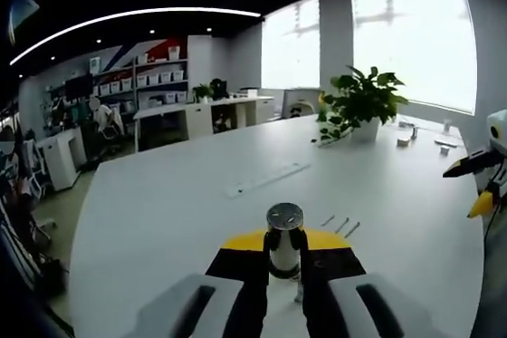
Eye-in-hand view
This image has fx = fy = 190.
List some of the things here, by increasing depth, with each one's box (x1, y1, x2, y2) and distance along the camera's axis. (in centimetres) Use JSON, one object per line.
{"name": "green potted plant", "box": [318, 66, 407, 141], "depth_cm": 80.0}
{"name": "white cabinet", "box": [185, 104, 213, 140], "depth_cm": 265.3}
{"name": "green potted plant", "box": [193, 83, 213, 102], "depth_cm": 304.7}
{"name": "white cabinet", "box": [255, 99, 274, 124], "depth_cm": 338.6}
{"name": "white storage bin", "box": [121, 78, 131, 92], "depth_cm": 342.5}
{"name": "white storage bin", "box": [137, 75, 148, 87], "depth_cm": 367.1}
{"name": "small white box", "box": [168, 46, 180, 61], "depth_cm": 404.4}
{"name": "white storage bin", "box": [176, 92, 187, 103], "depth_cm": 448.2}

